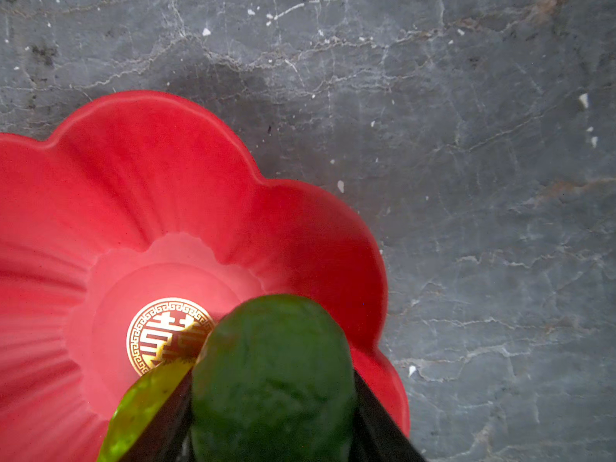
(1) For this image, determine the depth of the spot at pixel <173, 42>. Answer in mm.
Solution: 137 millimeters.
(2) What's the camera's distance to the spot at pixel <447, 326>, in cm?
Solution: 18.8 centimeters.
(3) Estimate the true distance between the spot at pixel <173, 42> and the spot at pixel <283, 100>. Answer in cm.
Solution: 6.8 centimeters.
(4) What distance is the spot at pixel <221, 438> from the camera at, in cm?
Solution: 6.6 centimeters.
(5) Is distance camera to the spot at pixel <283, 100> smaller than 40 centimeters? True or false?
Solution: True.
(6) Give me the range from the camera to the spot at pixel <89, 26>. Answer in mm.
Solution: 129 millimeters.
